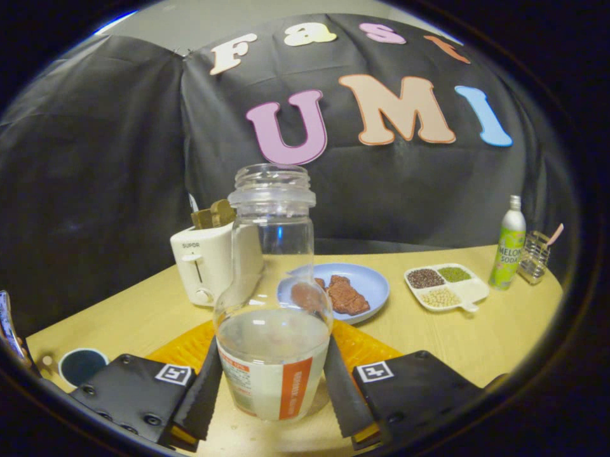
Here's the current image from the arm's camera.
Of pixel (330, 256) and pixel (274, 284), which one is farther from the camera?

pixel (330, 256)

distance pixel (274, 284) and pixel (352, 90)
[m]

0.874

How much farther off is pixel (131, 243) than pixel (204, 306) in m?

0.272

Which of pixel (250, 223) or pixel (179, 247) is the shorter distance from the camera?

pixel (250, 223)

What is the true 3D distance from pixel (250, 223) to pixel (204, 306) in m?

0.427

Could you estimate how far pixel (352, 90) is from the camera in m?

0.631

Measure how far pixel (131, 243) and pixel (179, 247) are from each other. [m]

0.582

